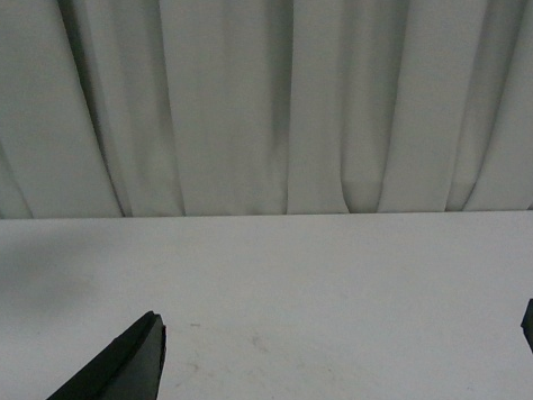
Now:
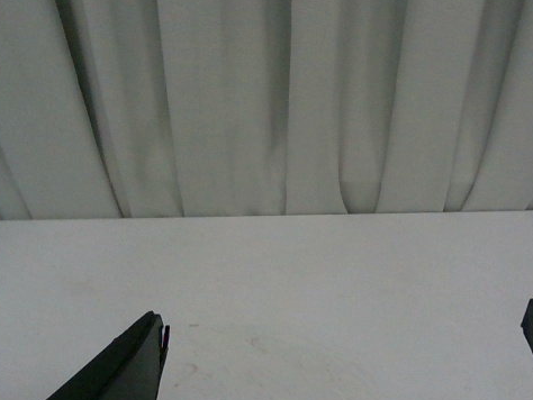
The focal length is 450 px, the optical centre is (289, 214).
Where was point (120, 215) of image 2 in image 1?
[122, 214]
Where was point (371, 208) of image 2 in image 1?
[373, 208]
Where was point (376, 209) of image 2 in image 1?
[377, 209]
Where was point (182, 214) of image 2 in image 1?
[184, 213]
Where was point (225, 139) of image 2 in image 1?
[227, 139]
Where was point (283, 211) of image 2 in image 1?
[285, 211]
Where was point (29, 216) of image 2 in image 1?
[30, 215]
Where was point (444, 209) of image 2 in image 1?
[446, 209]
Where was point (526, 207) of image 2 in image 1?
[528, 207]
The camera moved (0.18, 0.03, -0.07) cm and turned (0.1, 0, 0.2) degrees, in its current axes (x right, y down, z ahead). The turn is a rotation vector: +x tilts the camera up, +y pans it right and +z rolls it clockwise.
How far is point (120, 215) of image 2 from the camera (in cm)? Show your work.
Match in image 1: (122, 214)
Lens distortion: small
Corrected for the turn = (122, 214) rotated by (-0.1, 0, -0.2) degrees = (122, 215)
Parallax in x = 122 - 120 = 2 px, too small to triangulate
Depth ≈ 64.9 cm
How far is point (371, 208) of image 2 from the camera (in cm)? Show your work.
Match in image 1: (373, 208)
Lens distortion: small
Corrected for the turn = (373, 208) rotated by (-0.1, 0, -0.2) degrees = (373, 208)
Parallax in x = 373 - 371 = 2 px, too small to triangulate
Depth ≈ 64.4 cm
